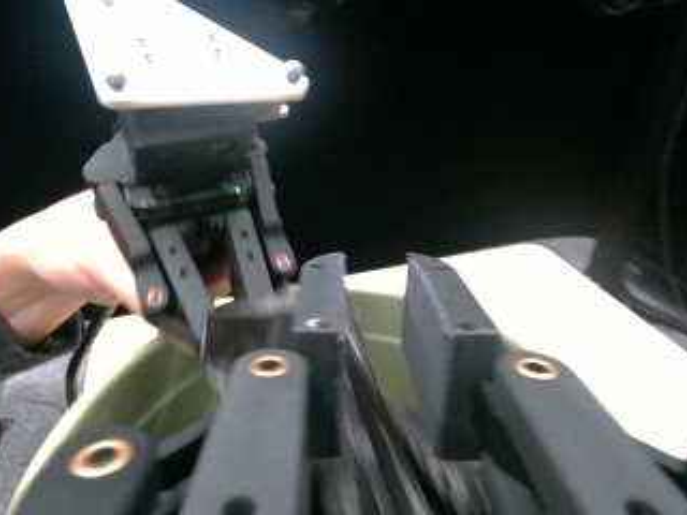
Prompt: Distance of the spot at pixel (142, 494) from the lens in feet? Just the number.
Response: 0.2

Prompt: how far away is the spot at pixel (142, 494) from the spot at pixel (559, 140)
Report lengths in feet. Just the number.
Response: 5.0

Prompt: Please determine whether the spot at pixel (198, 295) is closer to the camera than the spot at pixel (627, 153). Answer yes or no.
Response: yes

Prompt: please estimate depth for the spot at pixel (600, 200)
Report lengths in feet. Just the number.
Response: 5.0

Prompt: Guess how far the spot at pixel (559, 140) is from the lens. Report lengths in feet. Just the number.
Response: 4.5

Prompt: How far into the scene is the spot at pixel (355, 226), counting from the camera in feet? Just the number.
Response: 4.4

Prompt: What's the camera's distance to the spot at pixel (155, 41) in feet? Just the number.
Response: 0.5

